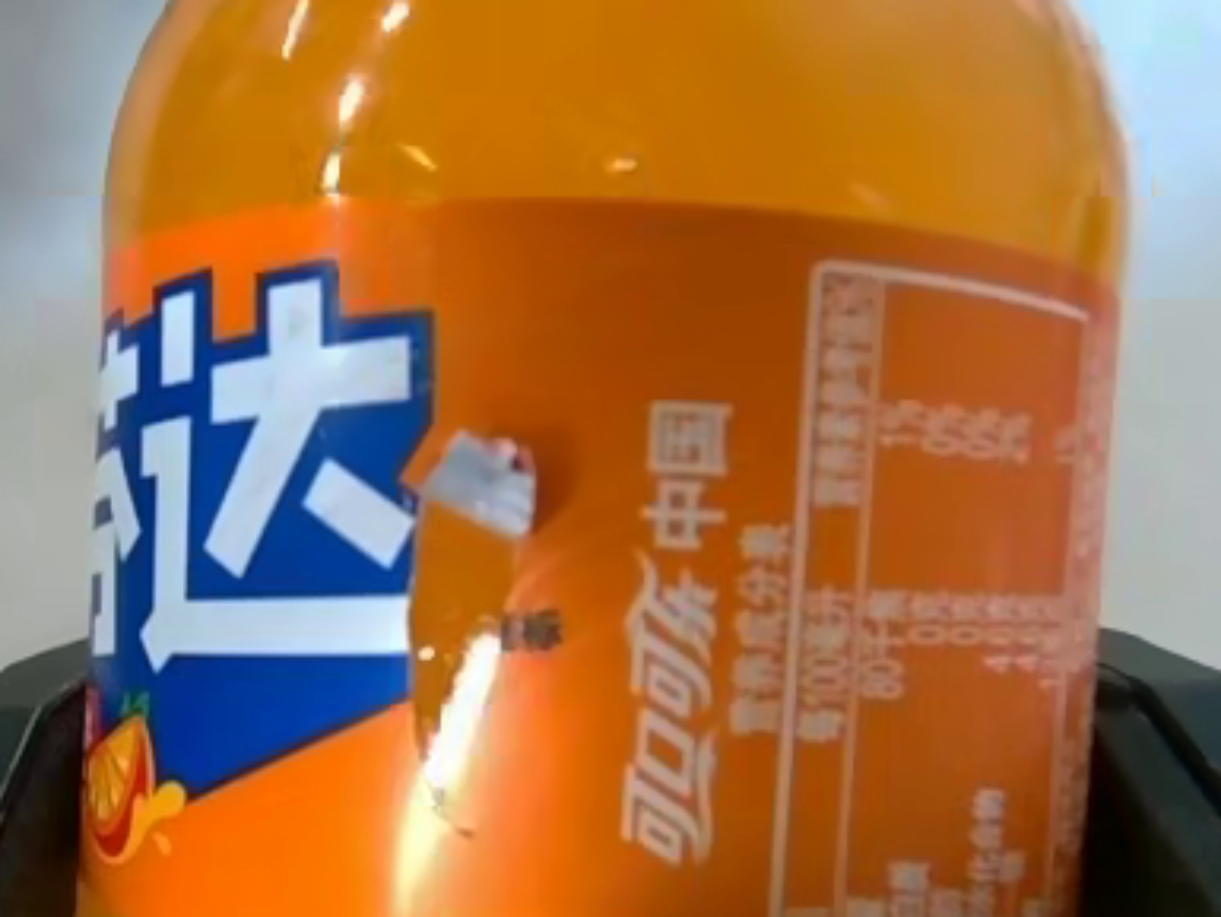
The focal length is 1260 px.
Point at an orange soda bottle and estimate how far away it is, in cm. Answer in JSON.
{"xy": [600, 426], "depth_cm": 5.6}
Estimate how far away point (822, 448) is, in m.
0.057
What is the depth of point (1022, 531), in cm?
6.2
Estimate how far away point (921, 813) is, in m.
0.060
